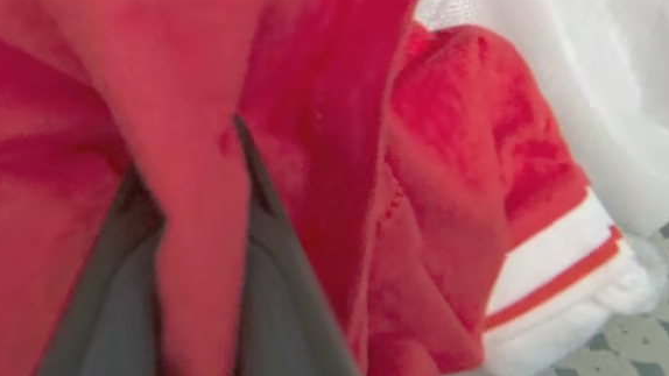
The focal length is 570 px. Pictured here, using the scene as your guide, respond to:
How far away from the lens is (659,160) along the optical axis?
0.193 metres

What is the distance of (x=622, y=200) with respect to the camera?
191 millimetres

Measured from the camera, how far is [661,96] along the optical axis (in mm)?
187

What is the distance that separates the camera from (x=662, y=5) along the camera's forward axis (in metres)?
0.181

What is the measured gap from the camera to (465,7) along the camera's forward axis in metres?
0.174

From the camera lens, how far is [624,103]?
0.615 ft
